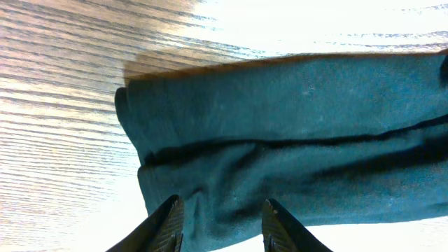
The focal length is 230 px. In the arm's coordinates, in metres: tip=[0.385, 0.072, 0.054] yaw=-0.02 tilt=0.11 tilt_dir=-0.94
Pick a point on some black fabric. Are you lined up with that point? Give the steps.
Black fabric: pixel (315, 133)
Spot straight below the gripper: (218, 145)
Gap right in the image ≈ 0.056 m
Gap up in the image ≈ 0.007 m
Image right, in the arm's axes = (cos(yaw), sin(yaw)) = (cos(-0.02), sin(-0.02)) = (1.000, -0.020)
Image up, in the arm's axes = (-sin(yaw), cos(yaw)) = (0.020, 1.000)
Move = gap right × image right + gap up × image up = 0.056 × (1.000, -0.020) + 0.007 × (0.020, 1.000) = (0.056, 0.006) m
Goal = tip + move = (0.385, 0.072) + (0.056, 0.006) = (0.441, 0.078) m
Length of the move = √(0.056² + 0.006²) = 0.056 m
Lined up (within 0.02 m)? 0.056 ≥ 0.02, so no
